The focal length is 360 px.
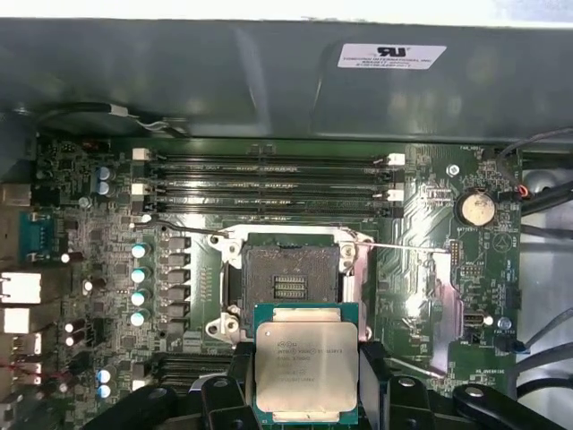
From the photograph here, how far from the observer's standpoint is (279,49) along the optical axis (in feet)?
0.340

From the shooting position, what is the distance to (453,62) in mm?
110

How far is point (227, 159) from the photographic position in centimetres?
21.9

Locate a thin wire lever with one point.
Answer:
[189, 229]

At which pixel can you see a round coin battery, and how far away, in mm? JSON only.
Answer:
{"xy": [474, 209], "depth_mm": 213}

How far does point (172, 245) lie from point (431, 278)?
16.1 cm

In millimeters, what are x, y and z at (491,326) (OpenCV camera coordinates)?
(130, 67, 220)

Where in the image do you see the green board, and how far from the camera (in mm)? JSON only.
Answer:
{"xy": [416, 296], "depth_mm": 220}

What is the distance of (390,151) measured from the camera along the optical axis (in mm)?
218

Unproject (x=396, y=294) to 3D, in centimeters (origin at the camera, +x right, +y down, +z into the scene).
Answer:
(6.9, 4.6, 22.0)

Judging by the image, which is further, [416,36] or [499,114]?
[499,114]

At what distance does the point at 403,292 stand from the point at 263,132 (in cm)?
13.0

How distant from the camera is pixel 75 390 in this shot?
0.730 ft

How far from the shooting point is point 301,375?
0.148 metres

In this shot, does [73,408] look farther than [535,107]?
Yes

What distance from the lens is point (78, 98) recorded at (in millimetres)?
158

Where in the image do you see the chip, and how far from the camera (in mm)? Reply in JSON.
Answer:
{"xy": [307, 365], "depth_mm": 148}

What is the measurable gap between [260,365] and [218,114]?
0.118 meters

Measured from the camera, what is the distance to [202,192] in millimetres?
219

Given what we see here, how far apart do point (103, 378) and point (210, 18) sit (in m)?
0.220

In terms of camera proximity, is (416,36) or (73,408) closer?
(416,36)

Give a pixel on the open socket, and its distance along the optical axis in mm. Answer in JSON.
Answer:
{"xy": [288, 276], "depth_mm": 218}
